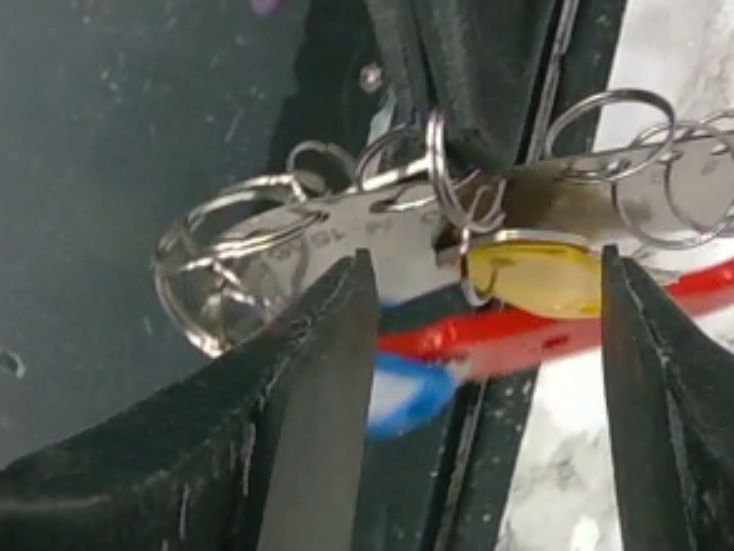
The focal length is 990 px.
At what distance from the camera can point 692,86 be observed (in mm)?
328

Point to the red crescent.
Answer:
[587, 329]

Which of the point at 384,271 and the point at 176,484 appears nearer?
the point at 176,484

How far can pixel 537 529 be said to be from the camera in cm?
34.1

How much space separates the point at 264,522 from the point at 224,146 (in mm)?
387

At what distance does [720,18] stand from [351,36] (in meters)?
0.166

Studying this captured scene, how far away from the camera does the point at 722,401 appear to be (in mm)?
88

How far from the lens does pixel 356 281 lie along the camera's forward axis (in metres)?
0.138

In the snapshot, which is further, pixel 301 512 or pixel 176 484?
pixel 301 512

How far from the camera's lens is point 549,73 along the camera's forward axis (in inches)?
14.45

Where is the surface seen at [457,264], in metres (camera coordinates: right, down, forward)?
(0.015, -0.002, 0.157)

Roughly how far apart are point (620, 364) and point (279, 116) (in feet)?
1.119

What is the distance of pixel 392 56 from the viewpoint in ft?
0.453

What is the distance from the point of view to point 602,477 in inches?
12.94

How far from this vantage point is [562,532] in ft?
1.100

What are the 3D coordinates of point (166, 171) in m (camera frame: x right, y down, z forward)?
(-0.093, -0.050, 0.485)

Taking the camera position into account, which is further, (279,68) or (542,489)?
(279,68)

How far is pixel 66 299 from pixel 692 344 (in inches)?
17.54
